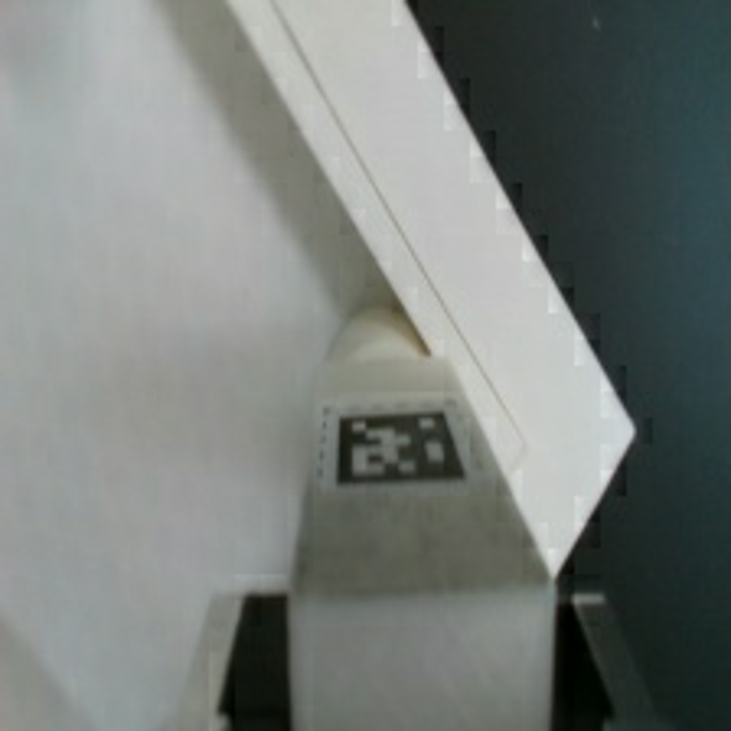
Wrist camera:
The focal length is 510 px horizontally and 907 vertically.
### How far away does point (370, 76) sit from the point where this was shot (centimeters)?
Its depth is about 11.8 cm.

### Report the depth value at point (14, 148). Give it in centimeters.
It's 14.0 cm away.

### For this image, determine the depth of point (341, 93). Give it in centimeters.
Approximately 11.8 cm.

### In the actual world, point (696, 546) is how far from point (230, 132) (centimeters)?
It comes to 16.3 cm.

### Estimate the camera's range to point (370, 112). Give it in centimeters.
Estimated at 11.9 cm.

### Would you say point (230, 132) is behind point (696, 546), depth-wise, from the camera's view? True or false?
False

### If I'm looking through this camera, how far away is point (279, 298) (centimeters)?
14.9 cm or so.

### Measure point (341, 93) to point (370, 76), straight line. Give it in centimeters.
Around 0.7 cm.

